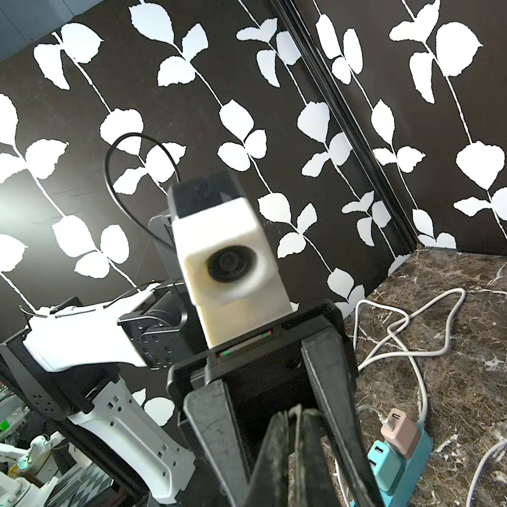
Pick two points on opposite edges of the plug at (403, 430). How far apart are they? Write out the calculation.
Real size ≈ 4.4 cm
Edge pixels: (390, 445), (412, 421)
Size in pixels = √((412 − 390)² + (445 − 421)²) = 33 px
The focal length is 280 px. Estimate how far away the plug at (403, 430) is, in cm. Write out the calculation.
Distance from the camera = focal length × real size / size in pixels = 280 × 4.4 / 33 = 37.3 cm
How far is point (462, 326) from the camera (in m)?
0.546
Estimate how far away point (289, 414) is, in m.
0.142
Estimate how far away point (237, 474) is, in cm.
10.9
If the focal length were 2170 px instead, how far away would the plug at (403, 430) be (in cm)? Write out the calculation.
Distance from the camera = focal length × real size / size in pixels = 2170 × 4.4 / 33 = 289.3 cm
